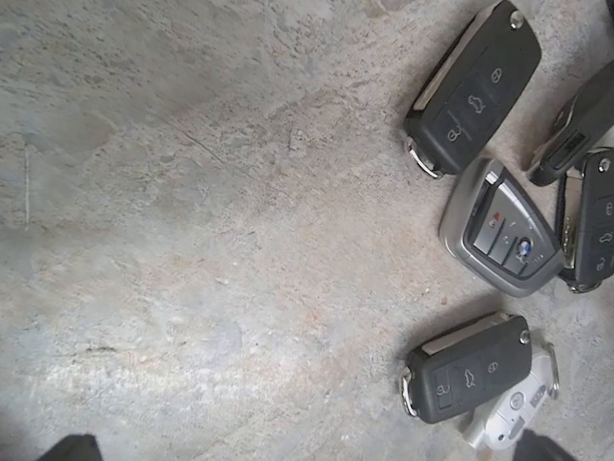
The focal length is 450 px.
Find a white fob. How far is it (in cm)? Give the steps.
Position in the image: (500, 418)
Endpoints: (475, 447), (554, 361)
Size in the image = √((554 − 475)² + (447 − 361)²) = 117 px
True size ≈ 5.6 cm
Distance from the camera = focal length × true size / size in the image = 450 × 5.6 / 117 = 21.5 cm
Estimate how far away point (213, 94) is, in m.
0.145
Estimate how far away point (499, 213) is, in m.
0.189
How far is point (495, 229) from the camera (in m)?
0.189
